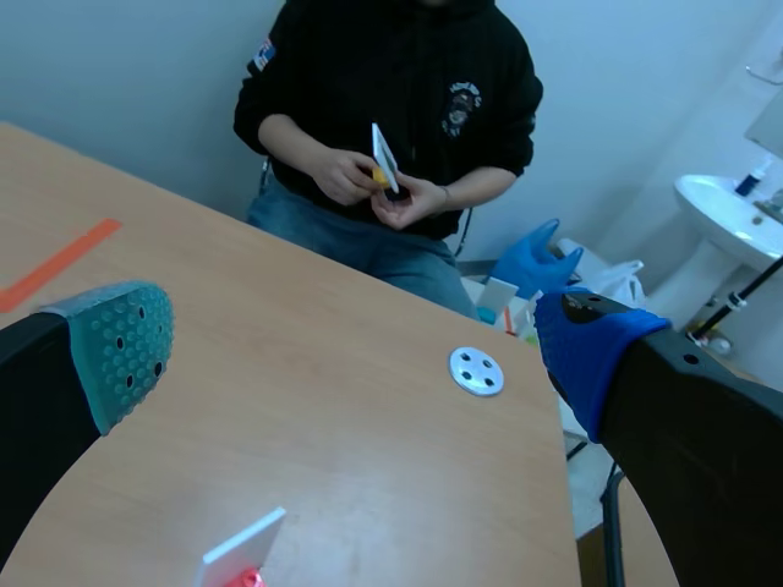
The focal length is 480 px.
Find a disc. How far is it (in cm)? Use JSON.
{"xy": [476, 371], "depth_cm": 59.6}
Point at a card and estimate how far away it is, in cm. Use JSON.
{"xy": [241, 554], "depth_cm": 29.7}
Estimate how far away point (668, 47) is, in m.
1.630
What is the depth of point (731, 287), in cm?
205.0
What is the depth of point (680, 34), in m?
1.606
